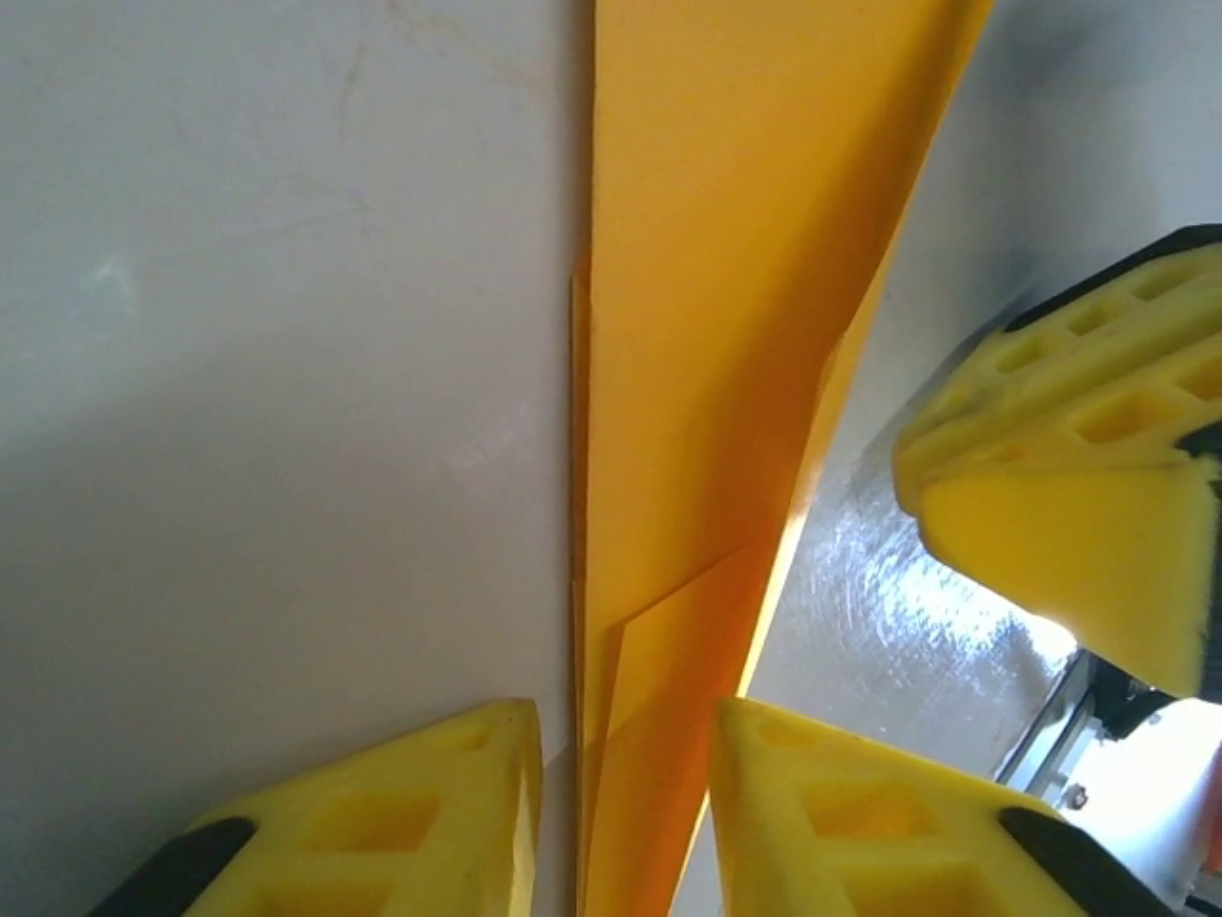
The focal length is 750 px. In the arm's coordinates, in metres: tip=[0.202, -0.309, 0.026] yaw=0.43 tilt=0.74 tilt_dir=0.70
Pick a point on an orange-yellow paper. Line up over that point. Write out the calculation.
Orange-yellow paper: at (766, 128)
Where the gripper would land: (585, 709)
Gap right in the picture ≈ 0.032 m
Gap up in the picture ≈ 0.074 m
Picture right, in the arm's axes = (cos(yaw), sin(yaw)) = (cos(0.43), sin(0.43)) = (0.909, 0.417)
Picture up, in the arm's axes = (-sin(yaw), cos(yaw)) = (-0.417, 0.909)
Move = gap right × picture right + gap up × picture up = 0.032 × (0.909, 0.417) + 0.074 × (-0.417, 0.909) = (-0.002, 0.081) m
Target = tip + move = (0.202, -0.309) + (-0.002, 0.081) = (0.200, -0.228) m
Distance to move = √((-0.002)² + 0.081²) = 0.081 m
Lined up already (within 0.02 m)? 0.081 ≥ 0.02, so no
